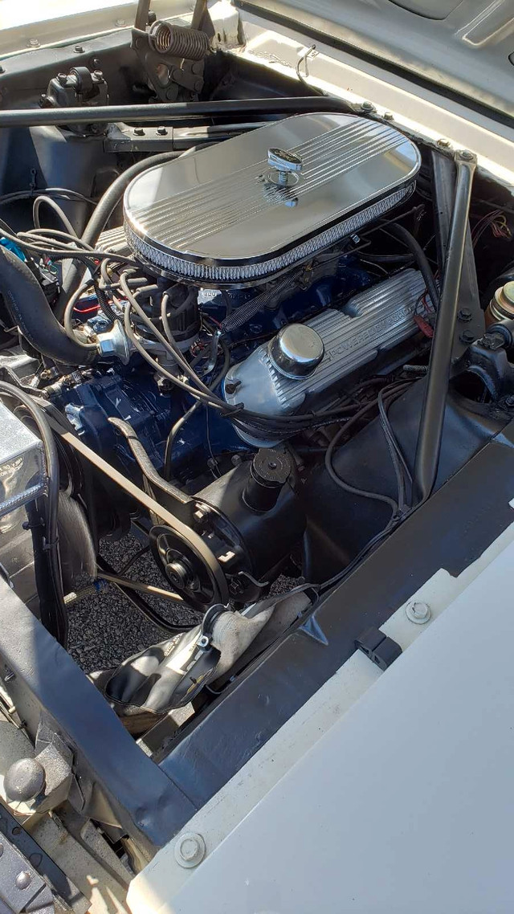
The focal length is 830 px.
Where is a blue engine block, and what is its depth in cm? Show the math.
Location: (166, 409)
Opposite edges: (95, 450), (364, 271)
Span in the image = √((364 − 95)² + (450 − 271)²) = 323 px
Actual span ≈ 46.2 cm
Depth = focal length × actual span ÷ span in the image = 830 × 46.2 ÷ 323 = 118.7 cm
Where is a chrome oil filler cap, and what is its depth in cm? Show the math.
Location: (296, 350)
Opposite edges: (274, 366), (318, 333)
Span in the image = √((318 − 274)² + (366 − 333)²) = 55 px
Actual span ≈ 7.0 cm
Depth = focal length × actual span ÷ span in the image = 830 × 7.0 ÷ 55 = 105.6 cm
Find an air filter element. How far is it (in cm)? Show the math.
Location: (266, 198)
Opposite edges: (129, 239), (417, 152)
Span in the image = √((417 − 129)² + (239 − 152)²) = 301 px
Actual span ≈ 40.4 cm
Depth = focal length × actual span ÷ span in the image = 830 × 40.4 ÷ 301 = 111.4 cm
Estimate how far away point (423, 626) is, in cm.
81.2
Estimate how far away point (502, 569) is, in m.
0.82
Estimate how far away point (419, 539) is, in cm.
88.5
